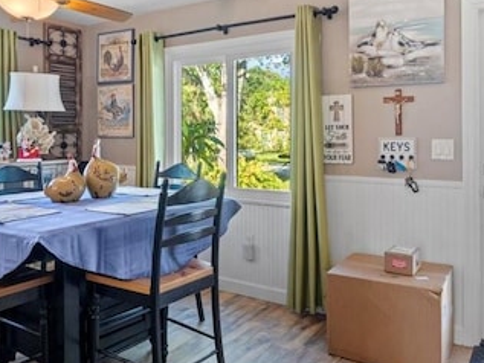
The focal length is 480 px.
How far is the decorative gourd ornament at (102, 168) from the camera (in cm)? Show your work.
Edges: (98, 138), (103, 198)
Physical size ≈ 34.3 cm
Apparent size = √((103 − 98)² + (198 − 138)²) = 60 px
Distance = focal length × physical size / apparent size = 480 × 34.3 / 60 = 274.4 cm
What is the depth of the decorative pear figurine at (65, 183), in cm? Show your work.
Edges: (76, 160), (45, 195)
Physical size ≈ 25.1 cm
Apparent size = √((76 − 45)² + (195 − 160)²) = 47 px
Distance = focal length × physical size / apparent size = 480 × 25.1 / 47 = 256.3 cm
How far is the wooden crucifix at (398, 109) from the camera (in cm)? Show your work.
Edges: (409, 94), (395, 136)
Physical size ≈ 28.3 cm
Apparent size = √((409 − 395)² + (136 − 94)²) = 44 px
Distance = focal length × physical size / apparent size = 480 × 28.3 / 44 = 308.7 cm
